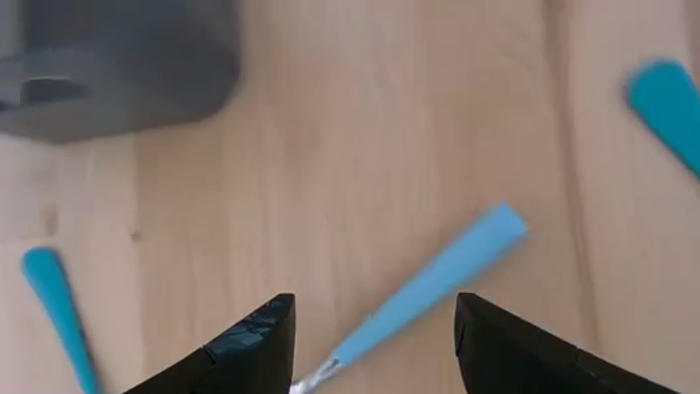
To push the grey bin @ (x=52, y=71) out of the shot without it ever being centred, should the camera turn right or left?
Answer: Right
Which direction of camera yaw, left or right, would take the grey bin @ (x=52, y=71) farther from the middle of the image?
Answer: Right
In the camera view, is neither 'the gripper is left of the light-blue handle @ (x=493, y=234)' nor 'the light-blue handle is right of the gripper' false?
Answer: Yes
